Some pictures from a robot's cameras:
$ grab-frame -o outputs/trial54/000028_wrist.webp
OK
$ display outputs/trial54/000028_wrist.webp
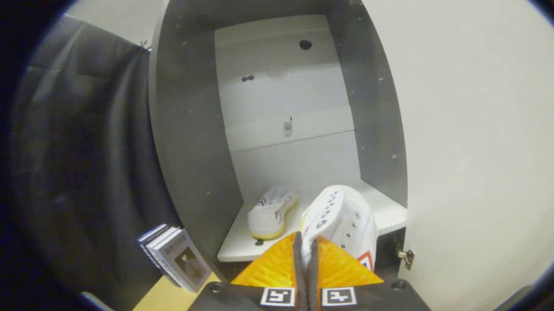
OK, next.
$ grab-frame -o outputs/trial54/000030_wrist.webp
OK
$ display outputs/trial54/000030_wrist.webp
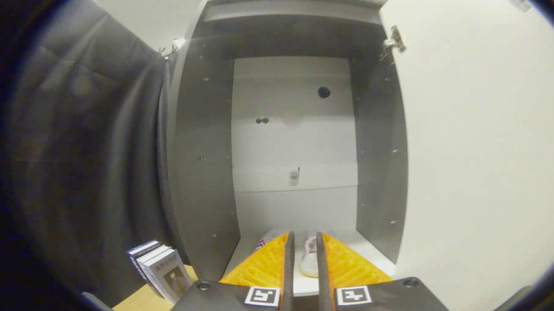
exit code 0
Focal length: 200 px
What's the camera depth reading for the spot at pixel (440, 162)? around 7.6 inches
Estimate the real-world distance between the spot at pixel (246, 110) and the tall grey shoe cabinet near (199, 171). around 11.3 inches
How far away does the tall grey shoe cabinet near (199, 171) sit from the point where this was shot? around 12.4 inches
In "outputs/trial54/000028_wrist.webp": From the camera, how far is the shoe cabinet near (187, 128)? around 12.0 inches
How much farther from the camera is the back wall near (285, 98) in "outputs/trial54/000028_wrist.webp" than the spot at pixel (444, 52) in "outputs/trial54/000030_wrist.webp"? 14.3 inches
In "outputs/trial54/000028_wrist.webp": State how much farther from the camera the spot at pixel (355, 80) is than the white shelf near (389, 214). around 4.5 inches
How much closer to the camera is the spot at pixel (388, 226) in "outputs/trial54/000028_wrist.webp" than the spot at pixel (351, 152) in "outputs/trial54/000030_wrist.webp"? 10.5 inches
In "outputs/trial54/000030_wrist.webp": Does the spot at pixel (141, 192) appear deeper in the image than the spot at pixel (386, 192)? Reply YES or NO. YES
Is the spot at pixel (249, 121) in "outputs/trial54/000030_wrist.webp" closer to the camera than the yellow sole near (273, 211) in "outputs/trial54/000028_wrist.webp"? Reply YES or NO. NO
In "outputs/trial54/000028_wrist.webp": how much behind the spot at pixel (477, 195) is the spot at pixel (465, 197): around 0.8 inches
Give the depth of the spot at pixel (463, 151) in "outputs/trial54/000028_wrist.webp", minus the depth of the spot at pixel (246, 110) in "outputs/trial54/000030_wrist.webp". -15.7 inches
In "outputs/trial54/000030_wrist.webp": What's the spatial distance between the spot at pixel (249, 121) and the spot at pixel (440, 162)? around 18.2 inches
